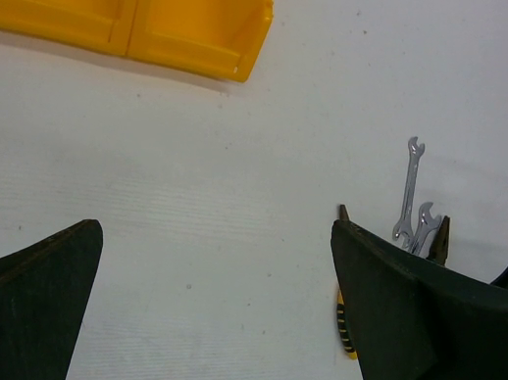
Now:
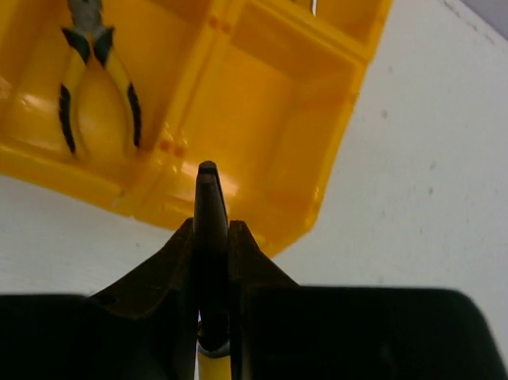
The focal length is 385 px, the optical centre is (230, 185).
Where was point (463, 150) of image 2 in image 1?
out of view
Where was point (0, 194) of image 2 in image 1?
[12, 65]
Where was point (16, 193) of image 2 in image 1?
[25, 63]
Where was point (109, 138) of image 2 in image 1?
[91, 11]
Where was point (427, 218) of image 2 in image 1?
[371, 53]
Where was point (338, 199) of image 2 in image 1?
[292, 44]
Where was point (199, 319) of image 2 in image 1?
moved
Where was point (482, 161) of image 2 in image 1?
[396, 5]
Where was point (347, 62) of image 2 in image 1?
out of view
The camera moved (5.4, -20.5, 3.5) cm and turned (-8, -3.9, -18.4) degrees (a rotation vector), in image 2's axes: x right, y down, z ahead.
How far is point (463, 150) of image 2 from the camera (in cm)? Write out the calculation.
In image 1: out of view, so can't triangulate
Depth ≈ 43.8 cm
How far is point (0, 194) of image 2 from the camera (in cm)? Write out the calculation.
In image 1: (12, 65)
Lens distortion: small
Without the rotation = (12, 65) rotated by (8, 3.9, 18.4) degrees = (90, -54)
Shift in y = -54 - 194 = -248 px
Pixels from centre = -54 - 185 = -239 px
Depth = (focal length · move down - pixels from centre · move ahead) / shift = (385 · (-20.5) - (-239) · 3.5) / (-248) = (-7892.5 - (-836.5)) / (-248) = -7056 / (-248) = 28.5 cm
